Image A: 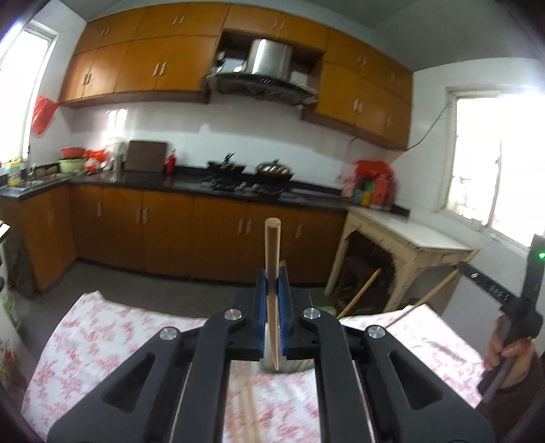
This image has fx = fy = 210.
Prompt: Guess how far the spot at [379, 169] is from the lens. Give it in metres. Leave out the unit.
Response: 1.92

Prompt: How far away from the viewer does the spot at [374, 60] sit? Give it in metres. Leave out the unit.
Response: 1.39

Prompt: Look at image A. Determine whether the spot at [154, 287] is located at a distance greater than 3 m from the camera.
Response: No

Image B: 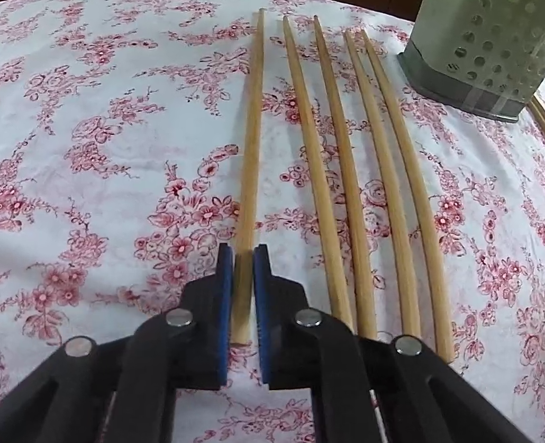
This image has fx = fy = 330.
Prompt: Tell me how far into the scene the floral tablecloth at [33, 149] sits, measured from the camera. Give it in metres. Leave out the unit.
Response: 0.14

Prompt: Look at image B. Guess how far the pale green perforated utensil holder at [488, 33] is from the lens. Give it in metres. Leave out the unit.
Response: 0.16

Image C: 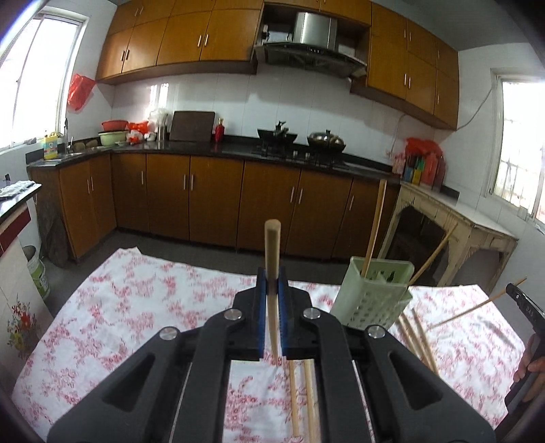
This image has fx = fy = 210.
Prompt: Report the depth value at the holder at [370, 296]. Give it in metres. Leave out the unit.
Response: 0.27

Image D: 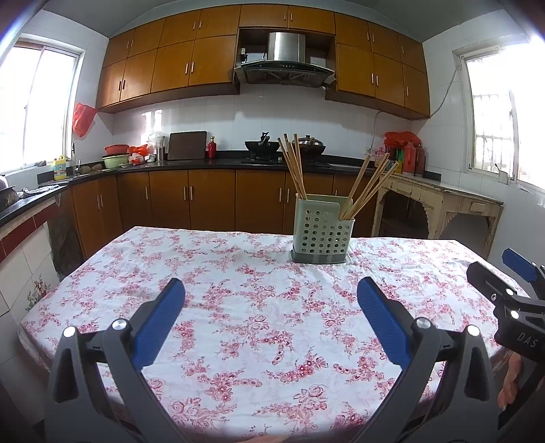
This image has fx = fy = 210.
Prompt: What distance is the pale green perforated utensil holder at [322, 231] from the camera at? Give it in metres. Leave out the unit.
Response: 0.43

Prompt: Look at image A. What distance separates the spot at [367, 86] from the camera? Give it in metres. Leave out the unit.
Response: 1.48

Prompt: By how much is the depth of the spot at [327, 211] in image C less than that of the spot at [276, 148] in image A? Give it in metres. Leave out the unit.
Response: 0.42

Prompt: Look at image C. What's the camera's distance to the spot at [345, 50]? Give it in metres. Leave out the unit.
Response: 1.40

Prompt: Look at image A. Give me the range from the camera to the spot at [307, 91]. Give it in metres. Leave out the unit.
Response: 1.36

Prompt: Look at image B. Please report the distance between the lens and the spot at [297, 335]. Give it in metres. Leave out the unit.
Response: 0.08

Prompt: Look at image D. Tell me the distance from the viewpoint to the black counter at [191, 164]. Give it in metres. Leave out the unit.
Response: 1.55

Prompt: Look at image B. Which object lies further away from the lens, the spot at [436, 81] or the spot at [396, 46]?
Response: spot at [396, 46]

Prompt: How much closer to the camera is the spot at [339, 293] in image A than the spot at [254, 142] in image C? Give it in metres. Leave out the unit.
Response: 0.25

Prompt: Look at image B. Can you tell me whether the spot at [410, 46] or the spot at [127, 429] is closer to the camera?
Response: spot at [127, 429]

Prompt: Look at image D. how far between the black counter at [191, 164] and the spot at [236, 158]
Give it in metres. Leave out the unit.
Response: 0.51

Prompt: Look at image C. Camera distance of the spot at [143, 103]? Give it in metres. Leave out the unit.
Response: 1.60

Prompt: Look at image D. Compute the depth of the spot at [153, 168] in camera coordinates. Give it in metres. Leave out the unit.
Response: 1.48

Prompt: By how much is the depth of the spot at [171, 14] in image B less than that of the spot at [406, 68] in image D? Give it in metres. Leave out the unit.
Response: 1.13

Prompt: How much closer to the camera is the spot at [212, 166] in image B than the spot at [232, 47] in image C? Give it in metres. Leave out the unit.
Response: 0.98

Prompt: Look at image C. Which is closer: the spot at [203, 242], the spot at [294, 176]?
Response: spot at [294, 176]

